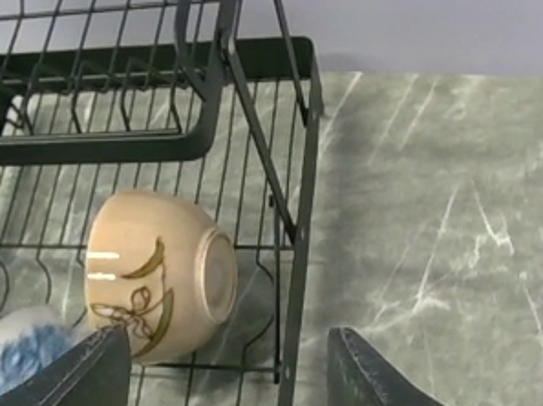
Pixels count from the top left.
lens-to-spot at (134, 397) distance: 50.5 cm
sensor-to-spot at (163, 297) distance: 42.0 cm
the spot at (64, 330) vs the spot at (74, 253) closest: the spot at (64, 330)
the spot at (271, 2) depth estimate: 56.1 cm
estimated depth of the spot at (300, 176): 56.5 cm
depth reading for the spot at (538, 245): 50.1 cm
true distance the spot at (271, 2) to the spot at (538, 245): 26.6 cm
